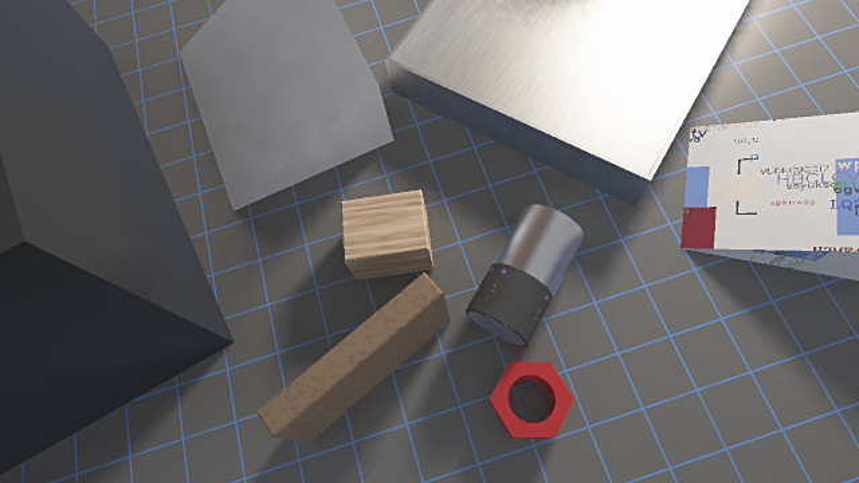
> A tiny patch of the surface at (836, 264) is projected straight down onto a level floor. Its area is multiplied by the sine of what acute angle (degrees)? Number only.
0
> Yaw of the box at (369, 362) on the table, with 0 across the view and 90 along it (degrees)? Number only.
40
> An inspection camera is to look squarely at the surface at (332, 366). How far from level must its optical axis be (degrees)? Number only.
90
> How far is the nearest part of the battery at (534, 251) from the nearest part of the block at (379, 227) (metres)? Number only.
0.028
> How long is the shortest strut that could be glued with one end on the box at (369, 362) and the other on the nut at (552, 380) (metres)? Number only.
0.036
